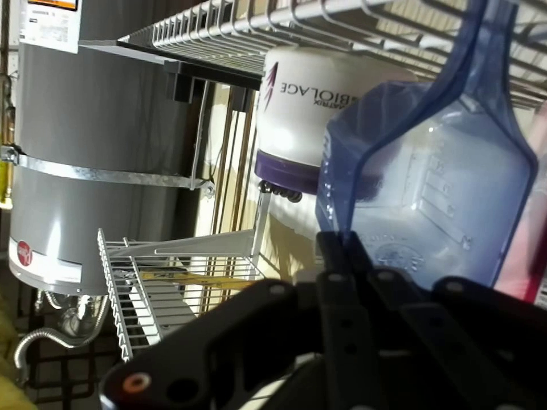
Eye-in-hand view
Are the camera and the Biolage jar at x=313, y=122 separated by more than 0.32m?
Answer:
No.
